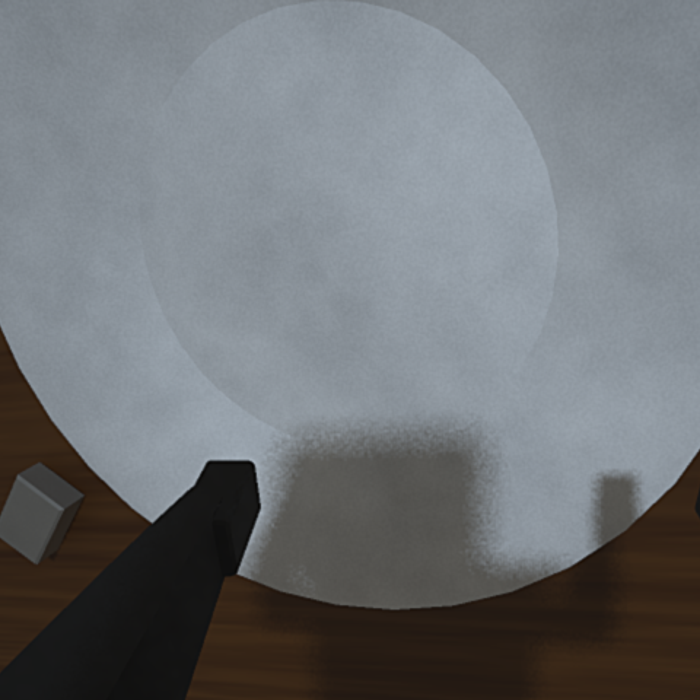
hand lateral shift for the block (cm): left: 15.2
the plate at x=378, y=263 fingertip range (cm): 8.4
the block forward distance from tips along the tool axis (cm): 9.0
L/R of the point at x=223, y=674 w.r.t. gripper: left
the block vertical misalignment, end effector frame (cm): down: 8.2
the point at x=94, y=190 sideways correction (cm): left: 10.8
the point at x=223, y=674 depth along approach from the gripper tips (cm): 7.6
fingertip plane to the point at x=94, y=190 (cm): 9.8
